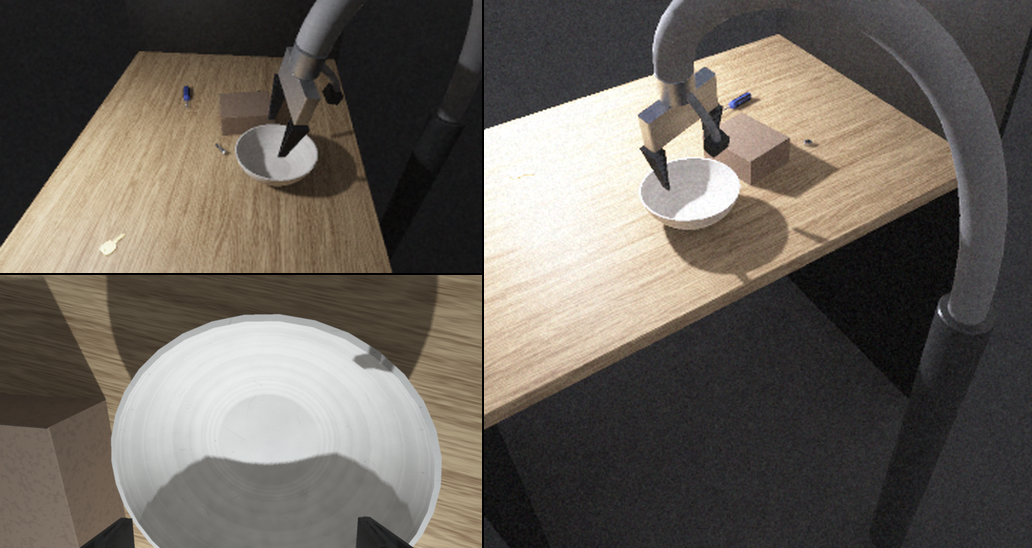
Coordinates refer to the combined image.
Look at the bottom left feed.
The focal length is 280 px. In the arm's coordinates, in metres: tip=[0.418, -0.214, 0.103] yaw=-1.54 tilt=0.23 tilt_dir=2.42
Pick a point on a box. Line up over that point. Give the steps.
Box: at (55, 472)
Going straight down, the gripper lands at: (263, 444)
Error right in the picture ≈ -0.130 m
Error up in the picture ≈ -0.003 m
Picture right, in the arm's axes = (cos(yaw), sin(yaw)) = (cos(-1.54), sin(-1.54)) = (0.031, -1.000)
Picture up, in the arm's axes = (-sin(yaw), cos(yaw)) = (1.000, 0.031)
Move = error right · picture right + error up · picture up = -0.130 · (0.031, -1.000) + (-0.003) · (1.000, 0.031) = (-0.007, 0.130) m
Target = tip + move = (0.418, -0.214) + (-0.007, 0.130) = (0.411, -0.084) m
Length of the move = √((-0.007)² + 0.130²) = 0.130 m
Lined up before the move (within 0.02 m)? 0.130 ≥ 0.02, so no
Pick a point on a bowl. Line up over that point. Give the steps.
Bowl: at (272, 439)
Going straight down, the gripper lands at: (263, 444)
Error right in the picture ≈ 0.007 m
Error up in the picture ≈ 0.005 m
Picture right, in the arm's axes = (cos(yaw), sin(yaw)) = (cos(-1.54), sin(-1.54)) = (0.031, -1.000)
Picture up, in the arm's axes = (-sin(yaw), cos(yaw)) = (1.000, 0.031)
Move = error right · picture right + error up · picture up = 0.007 · (0.031, -1.000) + 0.005 · (1.000, 0.031) = (0.005, -0.007) m
Target = tip + move = (0.418, -0.214) + (0.005, -0.007) = (0.423, -0.221) m
Length of the move = √(0.005² + (-0.007)²) = 0.009 m
Lined up before the move (within 0.02 m)? 0.009 < 0.02, so yes
